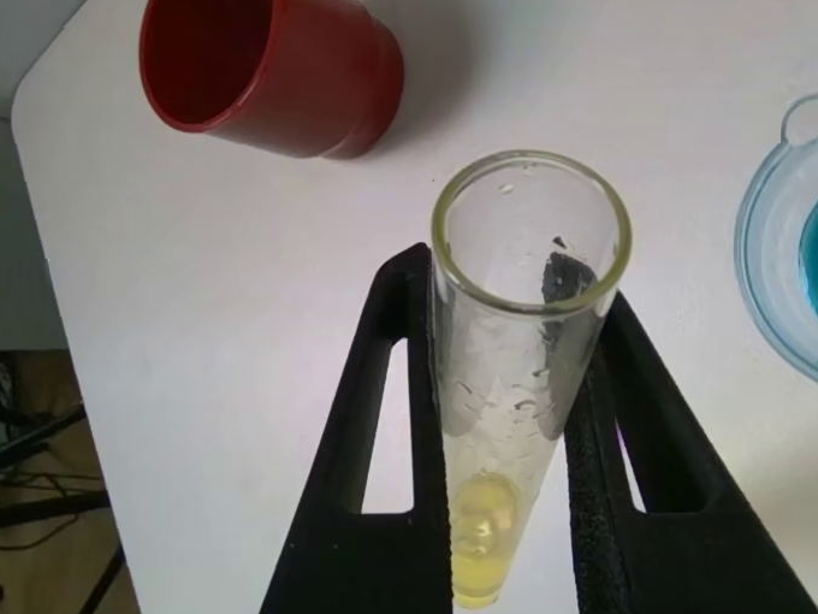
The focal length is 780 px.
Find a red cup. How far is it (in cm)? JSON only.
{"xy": [271, 58], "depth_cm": 28.4}
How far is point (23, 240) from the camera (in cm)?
75.1
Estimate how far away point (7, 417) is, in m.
1.84
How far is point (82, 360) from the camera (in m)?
0.49
